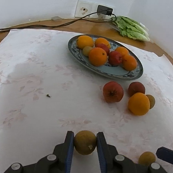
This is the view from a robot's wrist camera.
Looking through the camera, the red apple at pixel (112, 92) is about 161 millimeters away.
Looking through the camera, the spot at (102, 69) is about 224 millimeters away.
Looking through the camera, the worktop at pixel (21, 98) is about 143 millimeters away.
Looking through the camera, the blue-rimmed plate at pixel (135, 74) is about 237 millimeters away.
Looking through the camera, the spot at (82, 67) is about 220 millimeters away.
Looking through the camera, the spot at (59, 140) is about 120 millimeters away.
